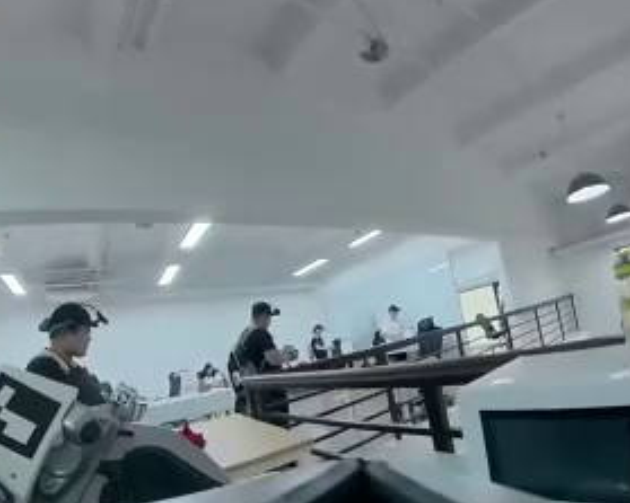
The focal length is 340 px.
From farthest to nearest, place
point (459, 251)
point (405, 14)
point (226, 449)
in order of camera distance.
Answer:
point (459, 251), point (405, 14), point (226, 449)

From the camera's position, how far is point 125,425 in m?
0.239

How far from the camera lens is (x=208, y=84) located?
2636 millimetres

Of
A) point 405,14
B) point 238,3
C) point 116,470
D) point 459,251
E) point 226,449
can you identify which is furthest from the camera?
point 459,251

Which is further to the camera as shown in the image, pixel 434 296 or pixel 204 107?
pixel 434 296

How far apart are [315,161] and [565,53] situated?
3.152 m

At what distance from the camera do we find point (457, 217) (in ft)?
13.663

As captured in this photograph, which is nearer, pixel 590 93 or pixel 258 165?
pixel 258 165

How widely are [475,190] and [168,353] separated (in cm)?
602.3

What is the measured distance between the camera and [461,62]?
3.267 meters

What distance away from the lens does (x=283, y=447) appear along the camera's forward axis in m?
1.305

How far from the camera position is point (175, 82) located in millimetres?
2477

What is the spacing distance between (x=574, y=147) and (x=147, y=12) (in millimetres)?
5747

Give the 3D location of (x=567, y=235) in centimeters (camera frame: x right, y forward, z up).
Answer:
(482.9, 550.5, 41.0)

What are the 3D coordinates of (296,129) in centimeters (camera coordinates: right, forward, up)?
(-17.6, 303.3, 109.3)

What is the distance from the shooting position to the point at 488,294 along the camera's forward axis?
4.974 meters

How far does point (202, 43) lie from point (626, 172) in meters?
6.910

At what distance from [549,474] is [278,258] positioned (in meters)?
6.050

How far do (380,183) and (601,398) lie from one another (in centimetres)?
328.1

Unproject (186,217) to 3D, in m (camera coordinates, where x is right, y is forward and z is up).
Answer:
(-0.906, 2.393, 0.244)

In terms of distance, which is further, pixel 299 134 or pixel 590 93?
pixel 590 93

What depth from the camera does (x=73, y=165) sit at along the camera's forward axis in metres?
1.937

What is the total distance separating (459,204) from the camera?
4257 mm
